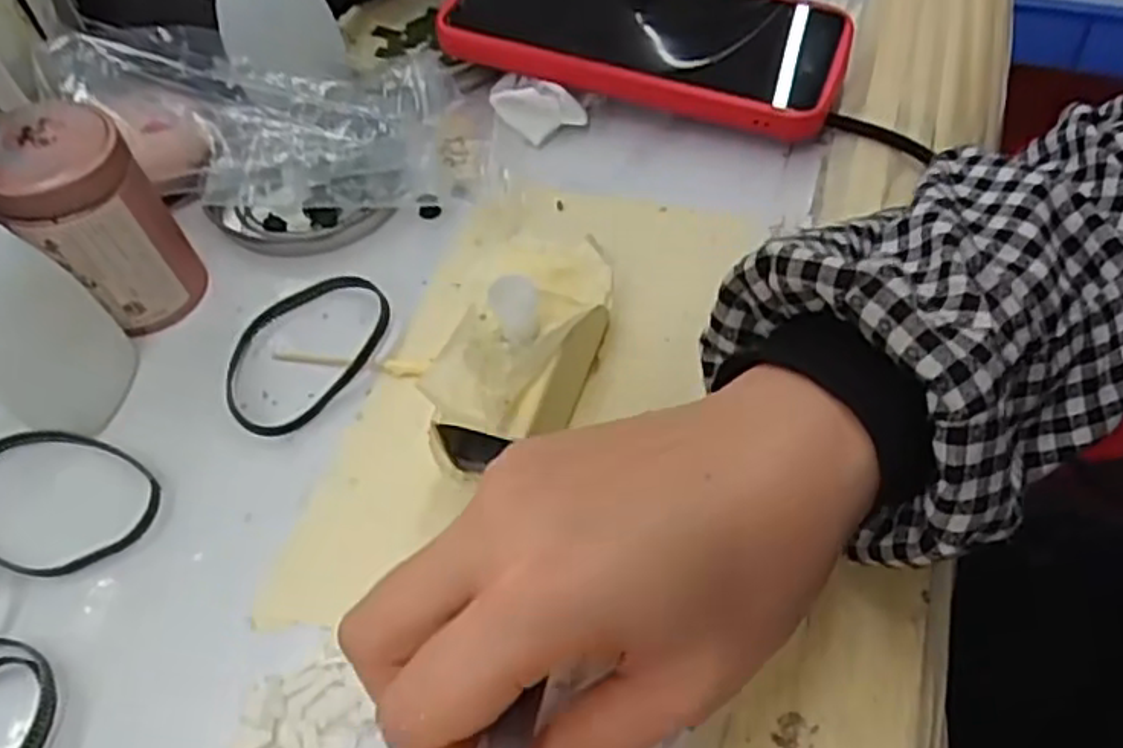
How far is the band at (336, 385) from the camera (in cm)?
31.3
